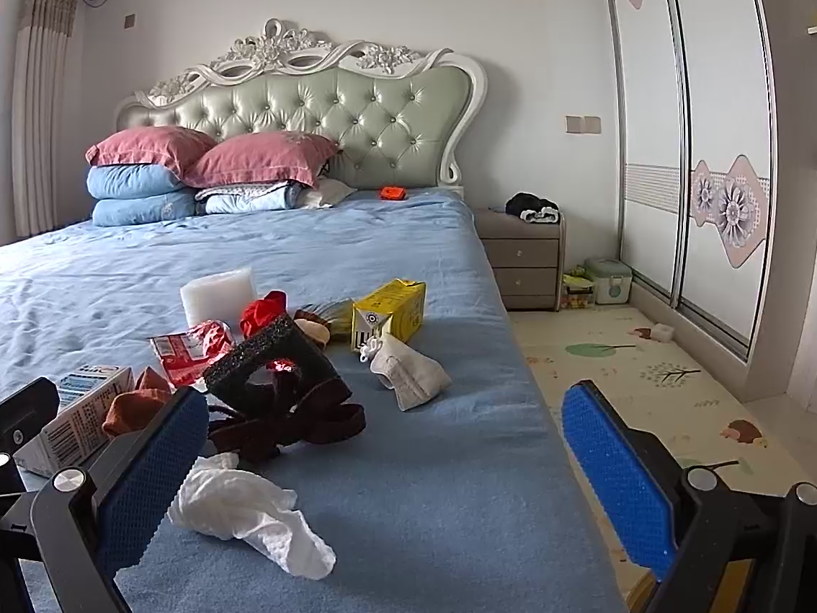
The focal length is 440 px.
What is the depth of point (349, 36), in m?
2.098
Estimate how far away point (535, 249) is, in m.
1.874
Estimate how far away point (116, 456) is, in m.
0.072
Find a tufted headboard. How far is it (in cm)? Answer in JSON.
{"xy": [399, 109], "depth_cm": 205.9}
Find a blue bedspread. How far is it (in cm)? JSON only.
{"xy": [471, 593], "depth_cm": 14.8}
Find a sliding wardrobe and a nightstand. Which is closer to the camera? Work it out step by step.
Sliding wardrobe: pixel (687, 24), depth: about 124.2 cm
Nightstand: pixel (527, 255), depth: about 188.8 cm
Compare the depths: 124.2 < 188.8
Closer to the camera: sliding wardrobe
